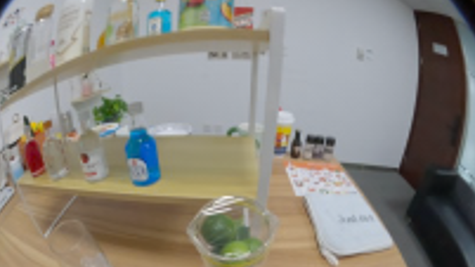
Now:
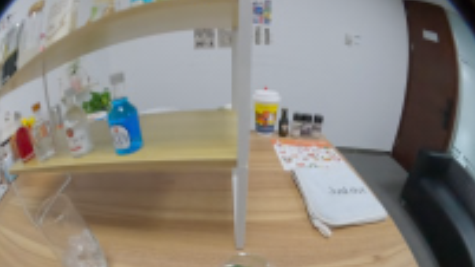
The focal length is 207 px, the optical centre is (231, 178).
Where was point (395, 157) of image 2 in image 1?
[403, 173]
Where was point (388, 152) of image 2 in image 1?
[396, 168]
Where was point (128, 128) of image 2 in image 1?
[147, 161]
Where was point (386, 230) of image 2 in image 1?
[390, 258]
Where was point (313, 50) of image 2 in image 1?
[325, 66]
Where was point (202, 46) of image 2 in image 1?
[214, 56]
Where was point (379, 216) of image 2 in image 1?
[385, 244]
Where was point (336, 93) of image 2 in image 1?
[347, 109]
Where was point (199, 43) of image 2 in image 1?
[212, 54]
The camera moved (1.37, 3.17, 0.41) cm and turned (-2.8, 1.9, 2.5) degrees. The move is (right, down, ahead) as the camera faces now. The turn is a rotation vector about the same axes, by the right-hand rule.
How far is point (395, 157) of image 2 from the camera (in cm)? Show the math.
Same point in image 1: (403, 173)
Lens distortion: too large to triangulate
Estimated depth ≈ 212.7 cm
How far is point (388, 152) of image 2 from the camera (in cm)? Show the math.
Same point in image 1: (396, 168)
Lens distortion: too large to triangulate
Estimated depth ≈ 225.0 cm
